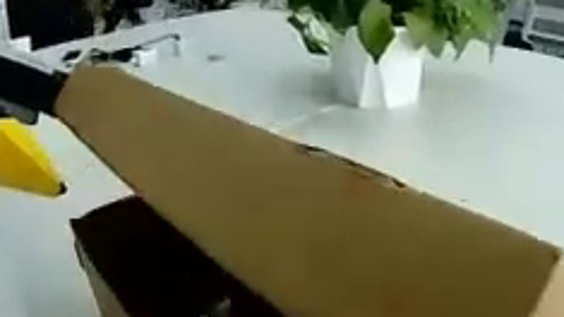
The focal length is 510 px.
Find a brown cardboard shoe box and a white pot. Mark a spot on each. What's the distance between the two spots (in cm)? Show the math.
Brown cardboard shoe box: at (210, 198), depth: about 14.7 cm
White pot: at (390, 80), depth: about 74.5 cm
Gap in the image plane: about 16.2 cm
Depth gap = 74.5 - 14.7 = 59.8 cm
Total distance = sqrt(gap in the image plane^2 + depth gap^2) = sqrt(16.2^2 + 59.8^2) = 62.0 cm
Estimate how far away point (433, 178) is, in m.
0.549
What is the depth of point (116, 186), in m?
0.546
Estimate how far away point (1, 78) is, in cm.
26.4
